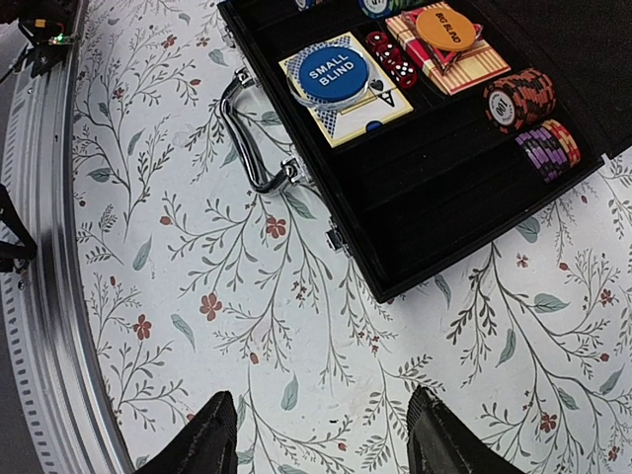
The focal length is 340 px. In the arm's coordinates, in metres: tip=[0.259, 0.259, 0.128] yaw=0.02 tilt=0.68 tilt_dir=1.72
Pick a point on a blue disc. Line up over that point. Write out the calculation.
Blue disc: at (332, 73)
Spot straight below the gripper: (341, 357)
Gap right in the image ≈ 0.004 m
Gap up in the image ≈ 0.186 m
Image right, in the arm's axes = (cos(yaw), sin(yaw)) = (cos(0.02), sin(0.02)) = (1.000, 0.020)
Image up, in the arm's axes = (-sin(yaw), cos(yaw)) = (-0.020, 1.000)
Move = gap right * image right + gap up * image up = 0.004 * (1.000, 0.020) + 0.186 * (-0.020, 1.000) = (0.000, 0.186) m
New position = tip + move = (0.259, 0.259) + (0.000, 0.186) = (0.259, 0.445) m
Length of the move = sqrt(0.000^2 + 0.186^2) = 0.186 m
Lined up already (within 0.02 m)? 0.186 >= 0.02, so no
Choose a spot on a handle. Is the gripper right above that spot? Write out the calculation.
Handle: at (264, 183)
Spot straight below the gripper: (341, 357)
Gap right in the image ≈ -0.049 m
Gap up in the image ≈ 0.117 m
Image right, in the arm's axes = (cos(yaw), sin(yaw)) = (cos(0.02), sin(0.02)) = (1.000, 0.020)
Image up, in the arm's axes = (-sin(yaw), cos(yaw)) = (-0.020, 1.000)
Move = gap right * image right + gap up * image up = -0.049 * (1.000, 0.020) + 0.117 * (-0.020, 1.000) = (-0.051, 0.116) m
New position = tip + move = (0.259, 0.259) + (-0.051, 0.116) = (0.208, 0.375) m
Length of the move = sqrt((-0.051)^2 + 0.116^2) = 0.127 m
Lined up (within 0.02 m)? 0.127 >= 0.02, so no
